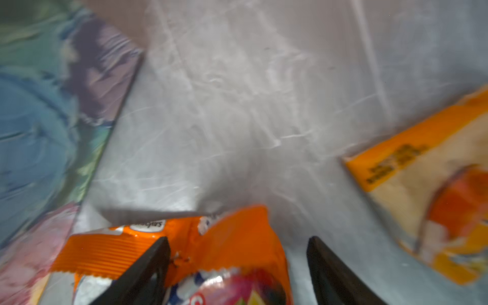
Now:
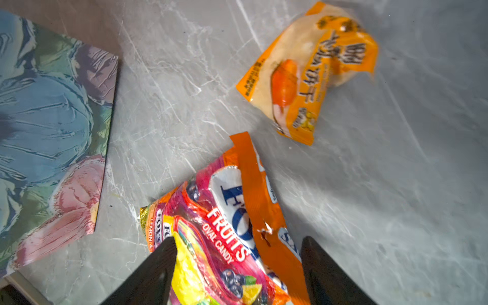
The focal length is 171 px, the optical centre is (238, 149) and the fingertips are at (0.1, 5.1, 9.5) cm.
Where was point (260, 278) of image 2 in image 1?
out of view
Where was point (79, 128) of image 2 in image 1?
[46, 172]
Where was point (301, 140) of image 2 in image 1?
[446, 273]
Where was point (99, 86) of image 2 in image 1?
[102, 96]
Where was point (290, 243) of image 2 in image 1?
out of view
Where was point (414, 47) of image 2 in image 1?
out of view
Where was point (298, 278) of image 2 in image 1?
out of view
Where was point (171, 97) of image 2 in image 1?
[224, 141]
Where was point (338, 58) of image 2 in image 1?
out of view
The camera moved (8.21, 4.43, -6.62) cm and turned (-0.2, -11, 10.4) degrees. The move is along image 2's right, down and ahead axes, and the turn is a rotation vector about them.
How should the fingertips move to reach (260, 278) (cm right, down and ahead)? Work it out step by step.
In image 1: out of view, so can't triangulate
Estimated depth ≈ 12.2 cm
Right of the camera ≈ 1.5 cm
Down from the camera ≈ 8.6 cm
From the fingertips = (right, down, depth) - fingertips = (1.5, 8.6, 12.2) - (0.1, 5.1, 9.5) = (1.4, 3.5, 2.7) cm
Between the fingers? no
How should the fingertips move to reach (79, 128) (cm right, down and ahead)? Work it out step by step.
In image 1: (46, 172)
Lens distortion: small
Without the rotation = (46, 172) rotated by (0.2, 11, -10.4) degrees = (113, 194)
Disparity in y = 194 - 128 = 66 px
Pixels from centre = 194 - 149 = 45 px
Depth = (focal length * move down - pixels from centre * move ahead) / disparity = (171 * 4.43 - 45 * (-6.62)) / 66 = (757.53 - (-297.9)) / 66 = 1055.43 / 66 = 16.0 cm
Right of the camera ≈ -14.9 cm
Down from the camera ≈ -1.8 cm
From the fingertips = (right, down, depth) - fingertips = (-14.9, -1.8, 16.0) - (0.1, 5.1, 9.5) = (-15.0, -6.9, 6.5) cm
Between the fingers? no
